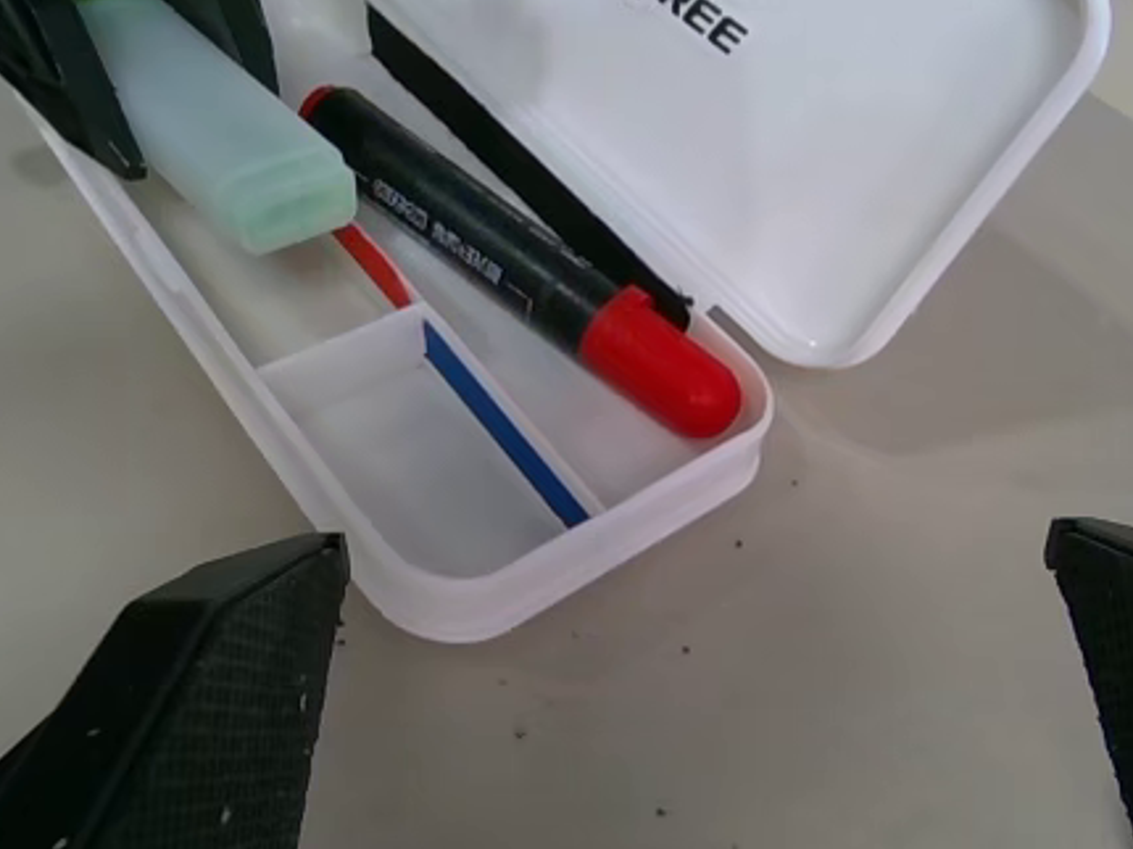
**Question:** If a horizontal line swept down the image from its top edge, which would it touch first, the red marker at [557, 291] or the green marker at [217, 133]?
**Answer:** The green marker.

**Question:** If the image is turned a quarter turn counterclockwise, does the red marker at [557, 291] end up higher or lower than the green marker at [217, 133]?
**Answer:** Higher.

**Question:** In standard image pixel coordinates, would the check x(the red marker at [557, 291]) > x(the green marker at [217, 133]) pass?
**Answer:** Yes.

